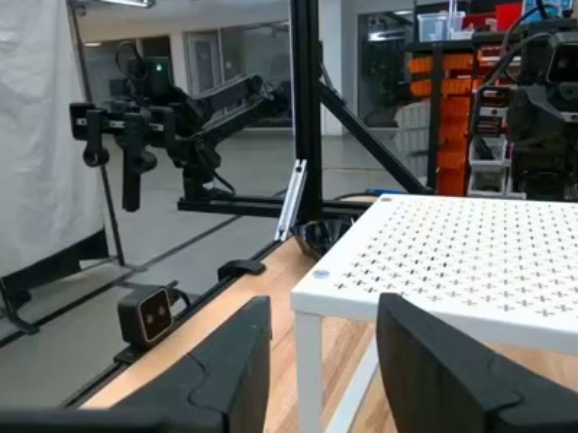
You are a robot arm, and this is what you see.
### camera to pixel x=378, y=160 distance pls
71.9 centimeters

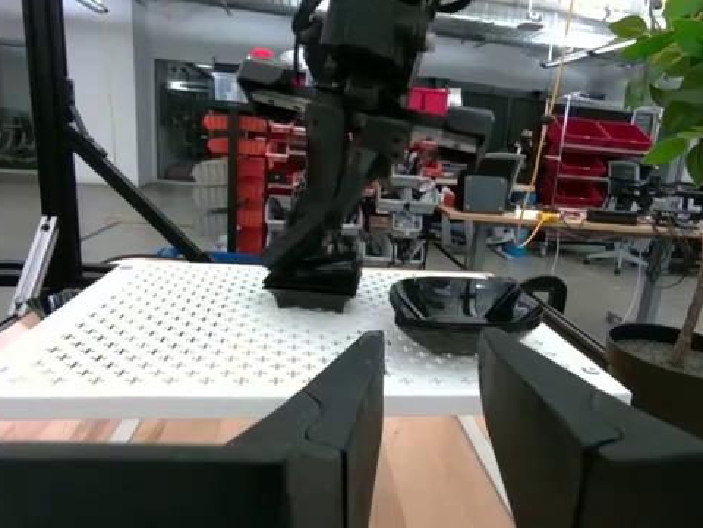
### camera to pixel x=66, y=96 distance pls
62.2 centimeters

